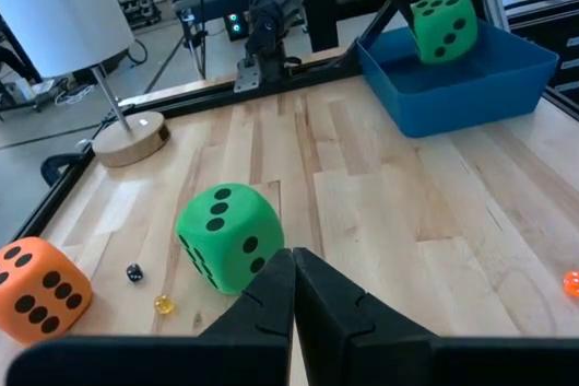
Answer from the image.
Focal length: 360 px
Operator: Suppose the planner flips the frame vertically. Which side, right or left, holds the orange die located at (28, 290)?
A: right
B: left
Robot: B
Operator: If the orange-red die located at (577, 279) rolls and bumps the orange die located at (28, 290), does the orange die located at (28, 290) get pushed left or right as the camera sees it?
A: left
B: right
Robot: A
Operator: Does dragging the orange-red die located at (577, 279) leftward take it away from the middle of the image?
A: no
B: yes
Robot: A
